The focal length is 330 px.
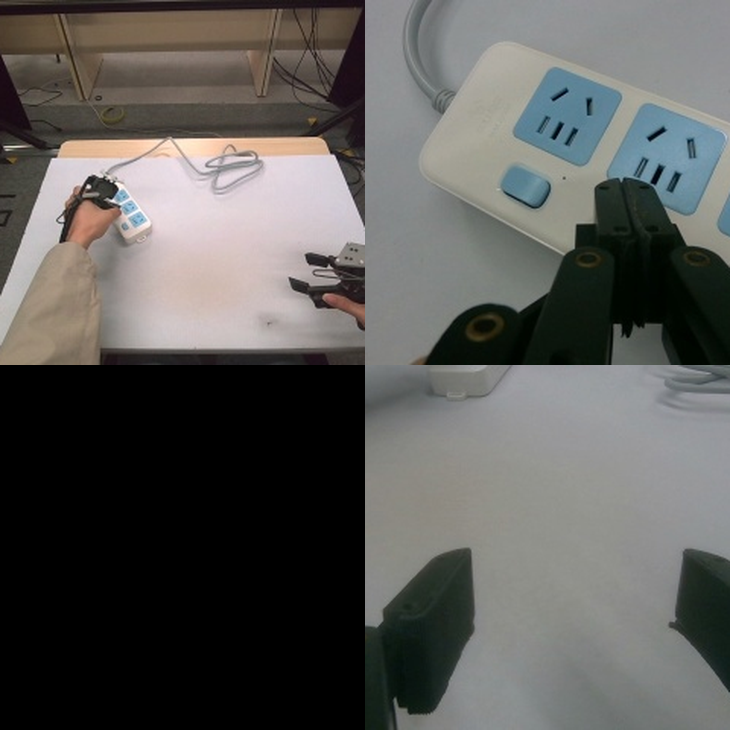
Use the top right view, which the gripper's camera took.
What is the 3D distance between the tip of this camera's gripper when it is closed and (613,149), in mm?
22

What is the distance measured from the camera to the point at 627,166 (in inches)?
4.63

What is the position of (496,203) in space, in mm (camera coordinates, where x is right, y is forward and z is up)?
(-19, 128, -8)

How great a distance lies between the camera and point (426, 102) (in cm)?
18.7

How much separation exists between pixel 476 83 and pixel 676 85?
0.09 m

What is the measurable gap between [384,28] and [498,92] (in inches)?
4.63

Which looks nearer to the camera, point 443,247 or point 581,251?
point 581,251

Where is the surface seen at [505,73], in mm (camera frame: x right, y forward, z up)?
(-17, 143, 46)

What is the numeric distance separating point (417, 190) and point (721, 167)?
0.462 feet

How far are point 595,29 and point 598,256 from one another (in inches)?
5.58

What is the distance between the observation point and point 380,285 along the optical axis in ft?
0.54

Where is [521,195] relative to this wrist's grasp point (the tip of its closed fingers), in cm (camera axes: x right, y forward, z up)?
(-3.5, 1.3, 0.3)

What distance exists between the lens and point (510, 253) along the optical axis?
15.2 centimetres

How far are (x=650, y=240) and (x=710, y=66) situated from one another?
4.69 inches

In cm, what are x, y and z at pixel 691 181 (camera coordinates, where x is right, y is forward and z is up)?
(5.0, 11.0, 0.0)

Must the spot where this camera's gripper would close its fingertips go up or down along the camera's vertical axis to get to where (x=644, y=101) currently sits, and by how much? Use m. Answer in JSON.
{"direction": "up", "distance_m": 0.039}

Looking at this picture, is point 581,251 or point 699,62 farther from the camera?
point 699,62

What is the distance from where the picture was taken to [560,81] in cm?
13.4

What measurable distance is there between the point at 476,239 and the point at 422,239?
28mm

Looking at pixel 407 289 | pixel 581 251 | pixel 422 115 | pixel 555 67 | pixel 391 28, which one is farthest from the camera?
pixel 391 28

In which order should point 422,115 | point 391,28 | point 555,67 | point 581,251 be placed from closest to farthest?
point 581,251, point 555,67, point 422,115, point 391,28

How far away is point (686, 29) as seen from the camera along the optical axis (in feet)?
0.52

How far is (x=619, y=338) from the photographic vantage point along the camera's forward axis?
12.6 cm

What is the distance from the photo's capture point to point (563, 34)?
0.581ft

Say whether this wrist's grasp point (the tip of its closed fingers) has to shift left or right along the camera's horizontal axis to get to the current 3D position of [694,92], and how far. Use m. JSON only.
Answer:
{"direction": "right", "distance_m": 0.044}

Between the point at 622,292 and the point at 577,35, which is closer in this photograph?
the point at 622,292

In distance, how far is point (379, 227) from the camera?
0.570 feet
